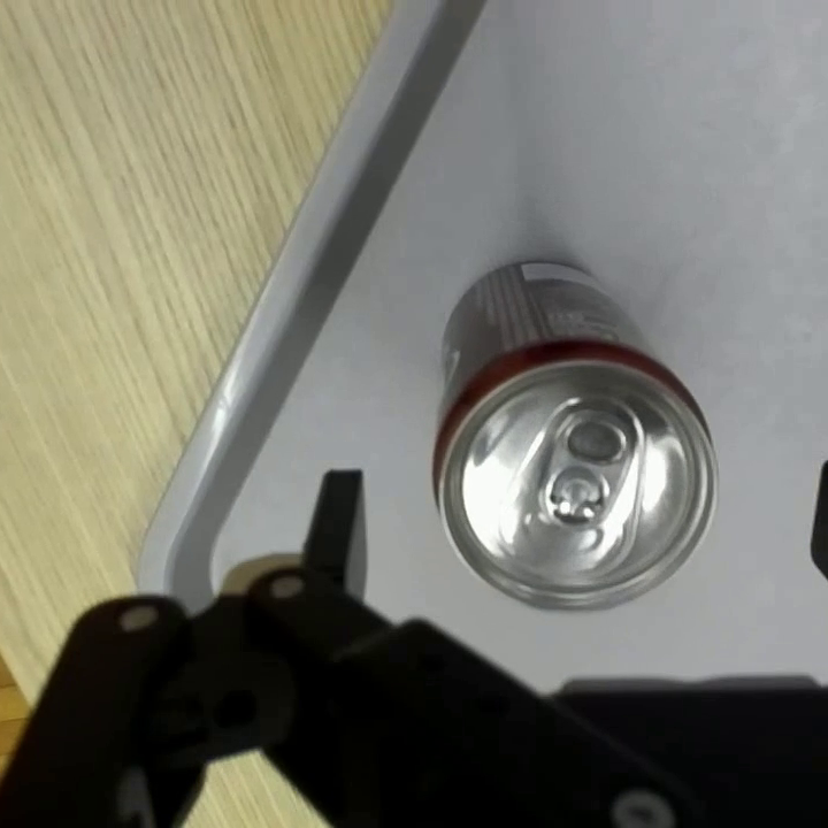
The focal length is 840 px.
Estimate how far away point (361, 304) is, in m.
0.259
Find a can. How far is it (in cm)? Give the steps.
Position in the image: (576, 461)
Endpoints: (439, 426), (712, 449)
Apparent size = √((712 − 439)² + (449 − 426)²) = 274 px
Actual size ≈ 5.2 cm
Distance = focal length × actual size / apparent size = 840 × 5.2 / 274 = 15.9 cm
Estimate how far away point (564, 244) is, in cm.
25.1
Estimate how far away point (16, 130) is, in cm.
24.9
